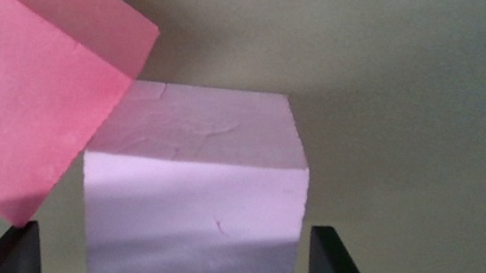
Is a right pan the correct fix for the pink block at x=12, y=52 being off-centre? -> no
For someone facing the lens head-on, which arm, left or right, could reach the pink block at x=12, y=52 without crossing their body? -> right
